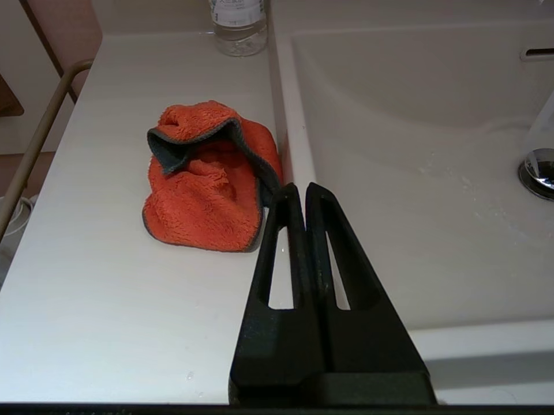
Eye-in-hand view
depth of the sink basin at (418, 173) (millimeters) ... 413
depth margin the spot at pixel (465, 89) over the counter at (101, 260) (millimeters) ... 153
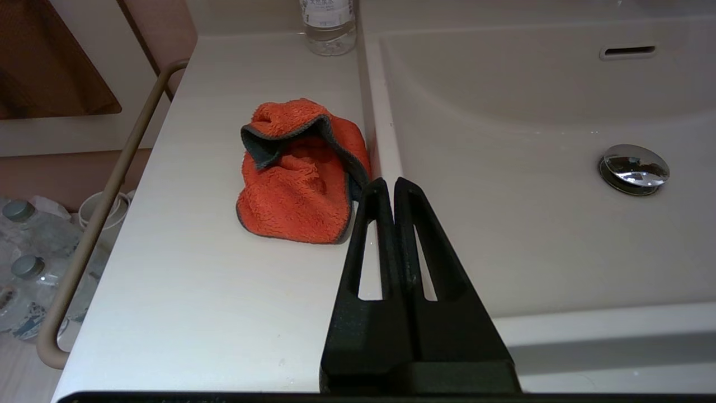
depth of the orange-red towel at (300, 177) (millimeters) ... 282
depth margin the spot at pixel (575, 266) over the spot at pixel (185, 313) (millimeters) ... 79
